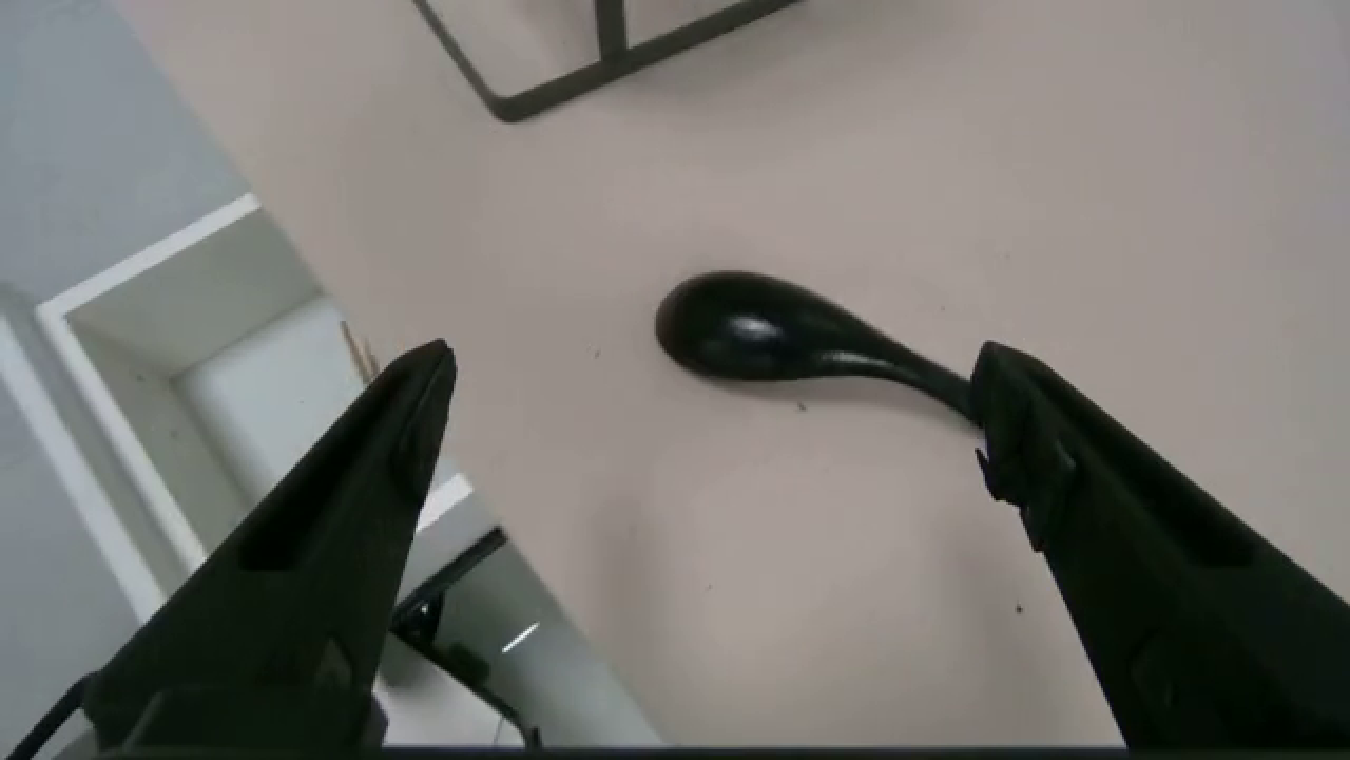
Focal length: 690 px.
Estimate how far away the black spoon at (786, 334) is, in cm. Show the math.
Real span ≈ 8.8 cm
Edges: (656, 313), (921, 356)
Span in the image = √((921 − 656)² + (356 − 313)²) = 268 px
Depth = focal length × real span / span in the image = 690 × 8.8 / 268 = 22.7 cm
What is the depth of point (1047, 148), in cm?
29.3
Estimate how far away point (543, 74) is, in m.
0.277
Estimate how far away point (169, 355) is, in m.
0.622
